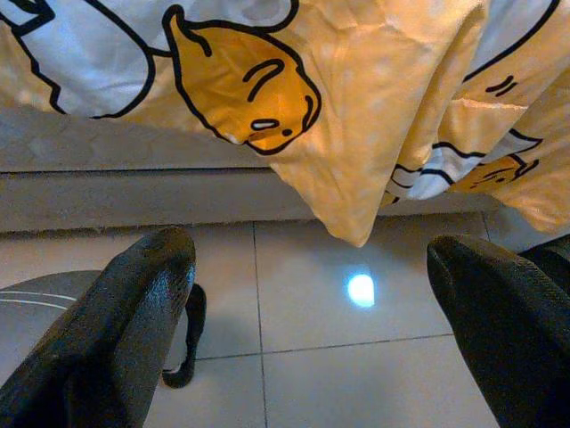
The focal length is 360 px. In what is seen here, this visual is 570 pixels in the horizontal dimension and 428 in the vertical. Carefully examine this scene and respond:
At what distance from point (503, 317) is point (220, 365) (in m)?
0.649

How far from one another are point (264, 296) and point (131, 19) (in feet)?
1.772

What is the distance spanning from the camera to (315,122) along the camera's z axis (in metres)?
0.316

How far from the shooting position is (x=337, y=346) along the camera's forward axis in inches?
27.23

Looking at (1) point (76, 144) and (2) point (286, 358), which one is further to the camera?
(2) point (286, 358)

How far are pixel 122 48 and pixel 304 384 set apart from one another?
23.89 inches

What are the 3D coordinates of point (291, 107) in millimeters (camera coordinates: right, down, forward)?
(6, -94, 326)

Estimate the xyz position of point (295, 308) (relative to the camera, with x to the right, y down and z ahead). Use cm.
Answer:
(1.9, 18.8, 70.0)

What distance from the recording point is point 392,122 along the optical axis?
0.273 meters

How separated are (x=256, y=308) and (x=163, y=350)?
626mm

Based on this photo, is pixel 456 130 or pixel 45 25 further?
pixel 456 130

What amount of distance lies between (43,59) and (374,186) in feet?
0.915

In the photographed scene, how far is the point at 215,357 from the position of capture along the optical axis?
650 millimetres

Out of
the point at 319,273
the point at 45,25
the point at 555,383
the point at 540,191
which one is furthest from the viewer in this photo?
the point at 319,273

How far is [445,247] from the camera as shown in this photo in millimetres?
94

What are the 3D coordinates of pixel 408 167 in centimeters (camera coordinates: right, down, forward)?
(12.8, -4.6, 37.6)

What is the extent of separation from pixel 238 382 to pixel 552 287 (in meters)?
0.658

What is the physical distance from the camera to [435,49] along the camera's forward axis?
0.237m

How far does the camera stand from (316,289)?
717mm

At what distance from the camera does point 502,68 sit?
1.055ft

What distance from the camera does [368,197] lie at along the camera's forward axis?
329 millimetres

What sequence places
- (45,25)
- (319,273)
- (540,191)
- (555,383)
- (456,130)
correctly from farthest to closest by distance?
(319,273) > (540,191) > (456,130) > (45,25) > (555,383)

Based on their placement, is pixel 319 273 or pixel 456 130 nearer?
pixel 456 130
